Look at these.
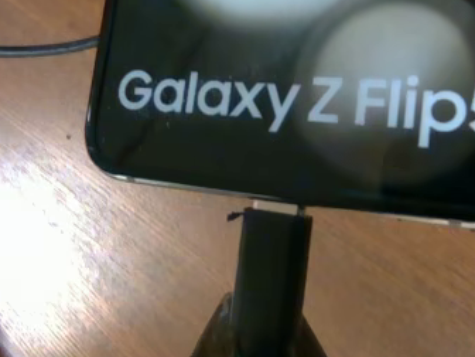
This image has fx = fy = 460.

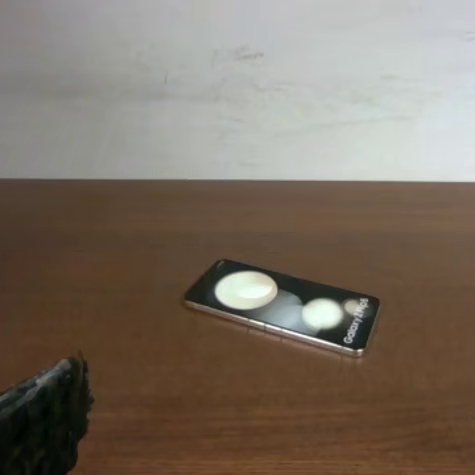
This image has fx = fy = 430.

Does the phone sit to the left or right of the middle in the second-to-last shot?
Right.

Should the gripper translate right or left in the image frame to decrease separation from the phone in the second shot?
Right.

